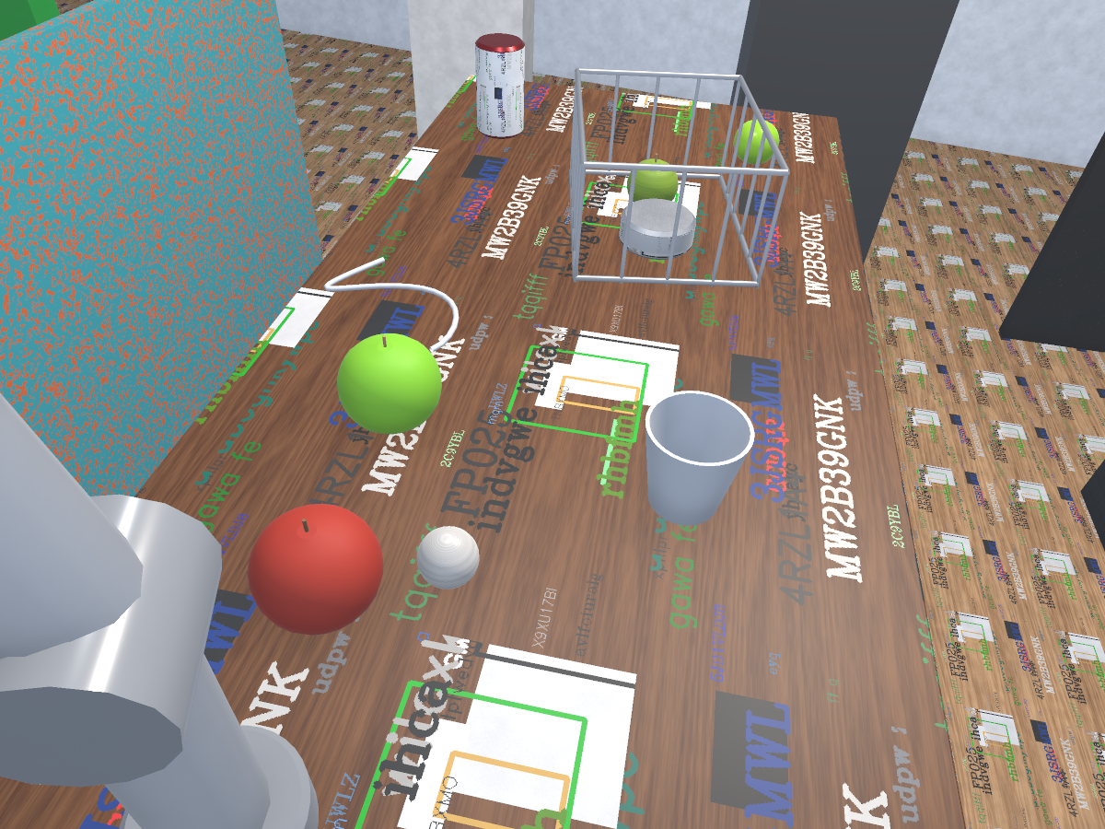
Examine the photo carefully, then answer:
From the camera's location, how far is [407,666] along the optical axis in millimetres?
497

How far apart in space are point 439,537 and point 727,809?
0.786 feet

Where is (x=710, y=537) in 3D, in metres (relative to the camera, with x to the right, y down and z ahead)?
(0.119, 0.093, 0.585)

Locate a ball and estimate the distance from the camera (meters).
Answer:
(447,557), 0.514 meters

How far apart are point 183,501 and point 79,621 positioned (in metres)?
0.367

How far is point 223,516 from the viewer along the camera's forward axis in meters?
0.580

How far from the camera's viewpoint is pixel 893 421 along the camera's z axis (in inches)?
79.30

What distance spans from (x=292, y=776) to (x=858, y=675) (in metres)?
0.351

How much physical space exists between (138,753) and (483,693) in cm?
24.6

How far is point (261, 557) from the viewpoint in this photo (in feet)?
1.550

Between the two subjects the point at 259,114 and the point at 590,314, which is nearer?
the point at 590,314

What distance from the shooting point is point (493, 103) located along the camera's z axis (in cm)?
105.5

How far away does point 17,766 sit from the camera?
264mm

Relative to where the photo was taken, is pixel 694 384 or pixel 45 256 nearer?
pixel 694 384

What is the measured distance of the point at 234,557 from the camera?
553 millimetres

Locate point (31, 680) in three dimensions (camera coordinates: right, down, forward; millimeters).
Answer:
(-158, 81, 236)

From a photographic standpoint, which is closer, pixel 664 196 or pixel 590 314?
pixel 590 314

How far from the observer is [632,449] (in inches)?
25.57
